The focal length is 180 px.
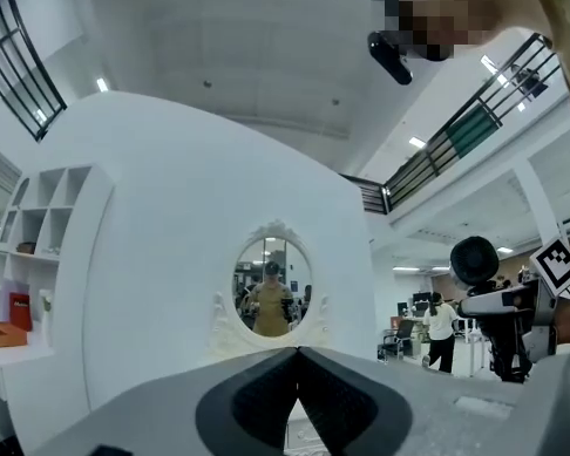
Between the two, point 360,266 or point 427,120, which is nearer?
point 360,266

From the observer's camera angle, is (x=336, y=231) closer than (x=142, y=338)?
No

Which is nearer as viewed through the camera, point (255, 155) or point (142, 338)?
point (142, 338)

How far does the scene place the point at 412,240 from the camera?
3.51m

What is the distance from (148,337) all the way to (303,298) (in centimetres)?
90.1

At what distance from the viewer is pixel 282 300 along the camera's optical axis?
98.8cm

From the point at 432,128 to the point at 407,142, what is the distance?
2.620ft

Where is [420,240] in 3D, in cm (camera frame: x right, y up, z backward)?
(312.3, -20.4, -347.3)

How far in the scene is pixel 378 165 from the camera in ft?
16.41

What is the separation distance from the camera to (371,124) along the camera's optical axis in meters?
4.19

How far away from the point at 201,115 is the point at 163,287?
1515mm

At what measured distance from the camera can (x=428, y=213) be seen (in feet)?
8.22

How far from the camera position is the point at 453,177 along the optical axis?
2023 millimetres

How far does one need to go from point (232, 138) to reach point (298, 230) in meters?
0.94

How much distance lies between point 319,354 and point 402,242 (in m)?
4.39

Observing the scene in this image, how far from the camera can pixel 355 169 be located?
16.674ft

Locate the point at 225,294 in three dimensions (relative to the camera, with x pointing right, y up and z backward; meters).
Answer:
(-0.321, -0.349, -0.881)

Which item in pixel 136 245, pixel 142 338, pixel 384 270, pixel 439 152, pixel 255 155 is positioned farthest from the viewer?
pixel 384 270

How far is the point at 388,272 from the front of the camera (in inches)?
165.89

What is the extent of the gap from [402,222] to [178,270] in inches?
140.16

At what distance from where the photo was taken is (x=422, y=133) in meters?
3.93

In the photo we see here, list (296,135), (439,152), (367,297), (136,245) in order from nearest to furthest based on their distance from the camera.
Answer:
(136,245) < (367,297) < (439,152) < (296,135)

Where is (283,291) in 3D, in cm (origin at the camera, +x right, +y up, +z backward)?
(-1.3, -37.8, -101.5)
